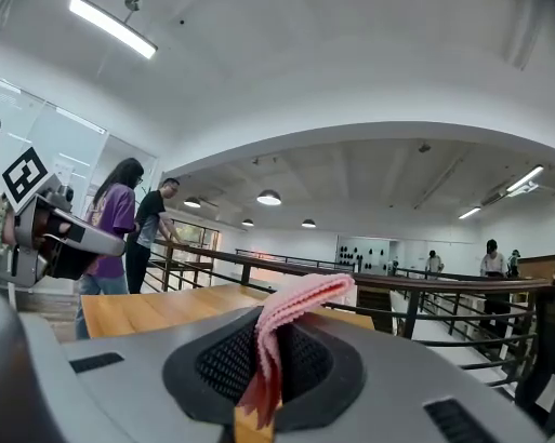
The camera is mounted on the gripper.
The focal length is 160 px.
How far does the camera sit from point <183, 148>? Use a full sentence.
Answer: Point <183, 148> sits 232.9 centimetres from the camera.
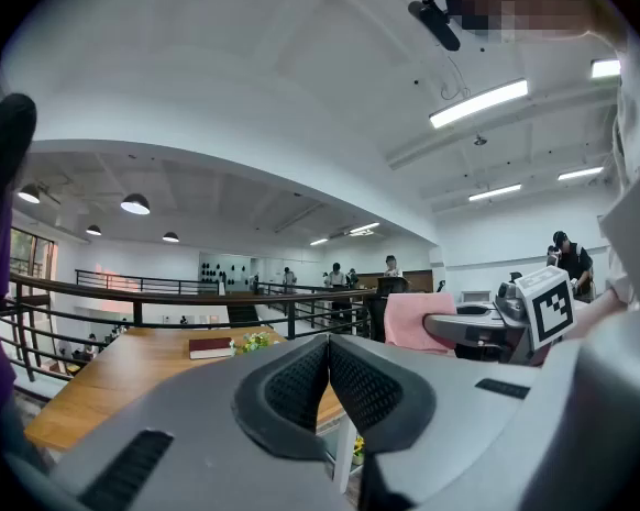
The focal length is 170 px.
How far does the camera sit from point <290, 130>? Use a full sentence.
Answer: Point <290, 130> sits 167.1 centimetres from the camera.
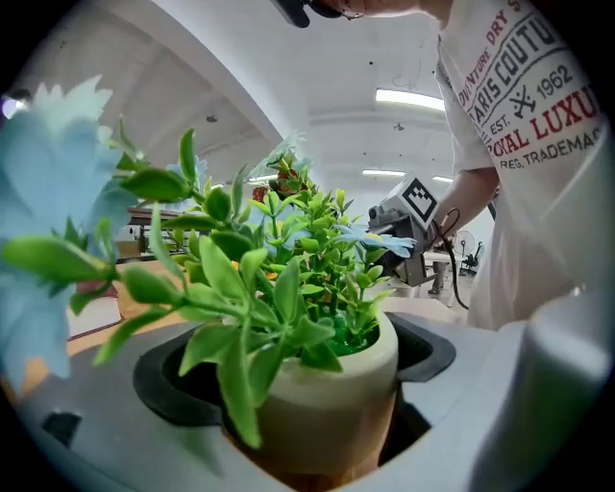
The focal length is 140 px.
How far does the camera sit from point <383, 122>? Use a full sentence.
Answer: Point <383, 122> sits 227.2 centimetres from the camera.
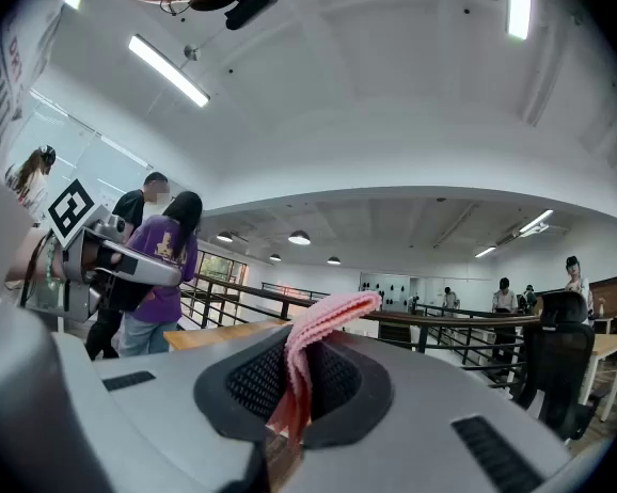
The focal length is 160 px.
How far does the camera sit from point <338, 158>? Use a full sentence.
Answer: Point <338, 158> sits 175.3 centimetres from the camera.
